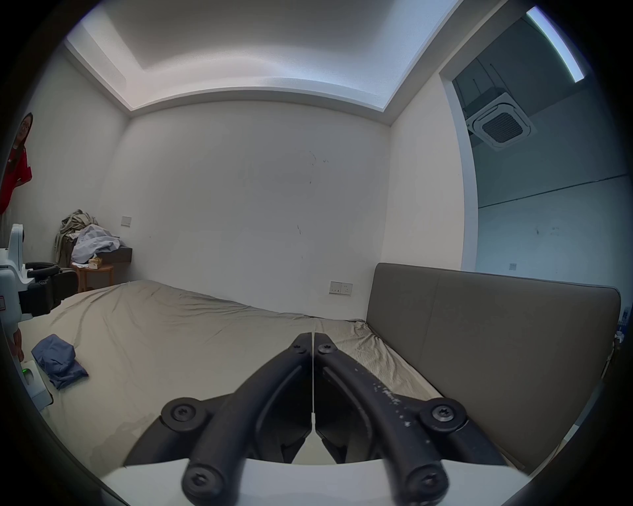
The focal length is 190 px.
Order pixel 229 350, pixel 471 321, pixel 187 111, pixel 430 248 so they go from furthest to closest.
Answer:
pixel 187 111 → pixel 430 248 → pixel 229 350 → pixel 471 321

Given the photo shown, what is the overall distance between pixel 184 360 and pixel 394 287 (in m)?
1.125

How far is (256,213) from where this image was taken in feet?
4.445

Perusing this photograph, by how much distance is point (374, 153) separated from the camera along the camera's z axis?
145.4cm

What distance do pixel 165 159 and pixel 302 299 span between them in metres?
1.839

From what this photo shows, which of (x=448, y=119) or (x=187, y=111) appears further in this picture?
(x=187, y=111)

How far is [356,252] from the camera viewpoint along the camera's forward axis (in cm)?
142.7

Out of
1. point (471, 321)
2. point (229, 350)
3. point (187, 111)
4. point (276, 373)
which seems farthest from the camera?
point (187, 111)

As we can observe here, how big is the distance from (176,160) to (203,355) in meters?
1.682

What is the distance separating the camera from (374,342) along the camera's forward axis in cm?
103.4

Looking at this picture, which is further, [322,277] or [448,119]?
[322,277]

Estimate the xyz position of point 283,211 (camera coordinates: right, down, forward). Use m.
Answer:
(-0.251, -0.314, 1.376)

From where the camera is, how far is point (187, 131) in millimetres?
1282

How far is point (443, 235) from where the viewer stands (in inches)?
30.30

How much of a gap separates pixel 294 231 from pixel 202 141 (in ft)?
4.047

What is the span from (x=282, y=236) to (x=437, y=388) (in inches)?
51.52

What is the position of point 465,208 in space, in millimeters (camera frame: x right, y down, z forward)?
(660, -199, 642)

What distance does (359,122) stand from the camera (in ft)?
4.747

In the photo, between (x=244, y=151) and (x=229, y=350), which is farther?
(x=244, y=151)

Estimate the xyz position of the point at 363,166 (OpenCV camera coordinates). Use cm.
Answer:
(39.3, -73.5, 144.2)

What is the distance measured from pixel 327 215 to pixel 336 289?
0.569m

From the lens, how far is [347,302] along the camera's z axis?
1418 millimetres

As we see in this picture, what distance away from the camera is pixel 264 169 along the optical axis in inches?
53.60
